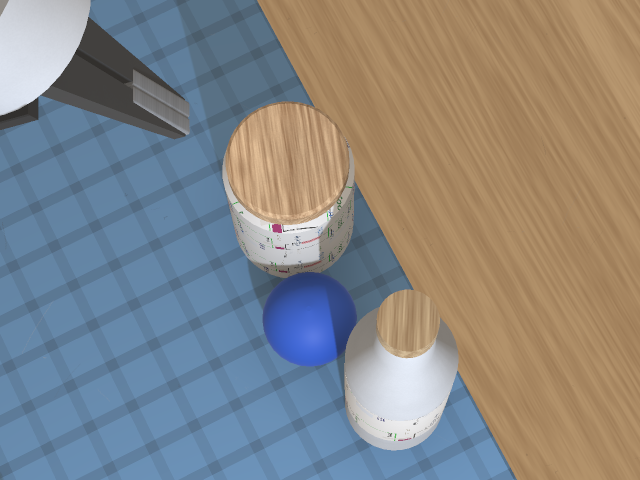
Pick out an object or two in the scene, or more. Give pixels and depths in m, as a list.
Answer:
- bottle (399,371): 0.831 m
- jar (290,188): 0.910 m

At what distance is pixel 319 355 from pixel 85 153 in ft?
0.681

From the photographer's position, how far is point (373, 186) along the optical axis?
1.965 meters

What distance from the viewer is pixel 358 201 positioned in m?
1.044

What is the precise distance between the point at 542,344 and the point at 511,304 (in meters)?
0.058

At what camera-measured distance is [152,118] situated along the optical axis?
70.7 centimetres

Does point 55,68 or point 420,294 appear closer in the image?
point 55,68

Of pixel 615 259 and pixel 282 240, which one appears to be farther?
pixel 615 259

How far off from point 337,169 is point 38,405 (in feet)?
0.821

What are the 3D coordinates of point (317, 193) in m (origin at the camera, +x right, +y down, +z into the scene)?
(-0.001, -0.025, 0.909)

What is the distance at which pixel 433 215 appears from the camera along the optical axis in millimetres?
1955

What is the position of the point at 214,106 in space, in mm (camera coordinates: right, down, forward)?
(-67, -85, 1062)

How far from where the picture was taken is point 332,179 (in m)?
0.911

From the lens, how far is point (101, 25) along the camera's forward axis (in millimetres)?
1078

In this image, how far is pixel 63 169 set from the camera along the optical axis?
3.453ft

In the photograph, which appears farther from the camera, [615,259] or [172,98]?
[615,259]

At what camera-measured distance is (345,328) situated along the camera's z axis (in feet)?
3.207

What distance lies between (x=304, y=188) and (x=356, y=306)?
140mm
